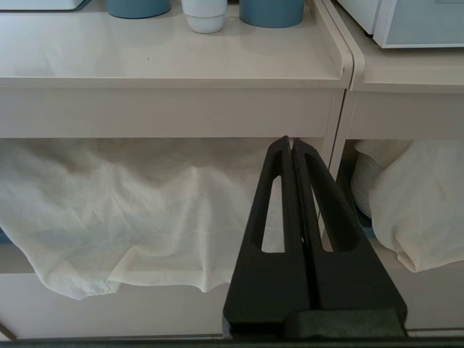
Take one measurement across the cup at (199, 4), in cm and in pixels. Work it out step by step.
Actual span ≈ 7.0 cm
Opposite edges: (181, 5), (226, 3)
Span in the image = √((226 − 181)² + (5 − 3)²) = 45 px
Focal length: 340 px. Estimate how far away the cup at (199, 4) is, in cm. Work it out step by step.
Depth = focal length × actual span ÷ span in the image = 340 × 7.0 ÷ 45 = 52.9 cm
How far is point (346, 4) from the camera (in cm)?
61.7
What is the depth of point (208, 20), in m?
0.54
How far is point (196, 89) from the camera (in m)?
0.46
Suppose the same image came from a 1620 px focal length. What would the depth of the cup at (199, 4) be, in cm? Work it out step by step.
Depth = focal length × actual span ÷ span in the image = 1620 × 7.0 ÷ 45 = 252.0 cm
